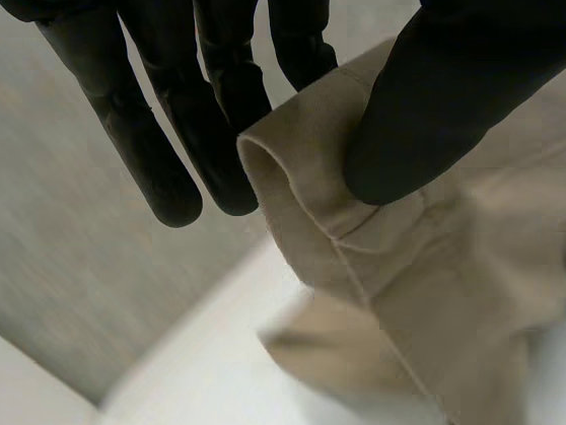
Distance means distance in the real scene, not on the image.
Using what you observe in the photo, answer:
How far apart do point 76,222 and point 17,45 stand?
0.274 metres

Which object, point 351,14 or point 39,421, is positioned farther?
point 351,14

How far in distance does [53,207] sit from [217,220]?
258 mm

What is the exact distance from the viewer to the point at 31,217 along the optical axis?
0.614 meters

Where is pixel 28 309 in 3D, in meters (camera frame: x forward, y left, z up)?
(0.626, 0.404, -0.155)

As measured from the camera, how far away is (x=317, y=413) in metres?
0.296

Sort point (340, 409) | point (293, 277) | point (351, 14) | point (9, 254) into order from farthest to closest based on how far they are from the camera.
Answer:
point (351, 14)
point (9, 254)
point (293, 277)
point (340, 409)

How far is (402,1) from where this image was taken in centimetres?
75.3

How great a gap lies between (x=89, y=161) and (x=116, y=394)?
380 mm

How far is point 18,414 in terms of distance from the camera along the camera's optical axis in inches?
21.12

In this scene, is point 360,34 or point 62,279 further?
point 360,34

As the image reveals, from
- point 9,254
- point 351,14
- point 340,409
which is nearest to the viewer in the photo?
point 340,409

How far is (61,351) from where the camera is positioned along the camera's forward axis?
25.42 inches

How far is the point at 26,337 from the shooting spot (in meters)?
0.629

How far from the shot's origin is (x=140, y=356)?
2.234ft

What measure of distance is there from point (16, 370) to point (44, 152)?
33.3 centimetres

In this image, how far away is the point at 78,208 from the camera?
631mm

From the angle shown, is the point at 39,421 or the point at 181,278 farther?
the point at 181,278

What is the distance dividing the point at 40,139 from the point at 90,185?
98 millimetres

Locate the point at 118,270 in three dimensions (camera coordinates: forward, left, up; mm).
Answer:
(658, 274, -96)

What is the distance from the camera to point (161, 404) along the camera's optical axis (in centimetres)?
49.0

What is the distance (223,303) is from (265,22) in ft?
1.561

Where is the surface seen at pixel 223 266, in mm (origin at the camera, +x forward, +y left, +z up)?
(708, 105, -96)
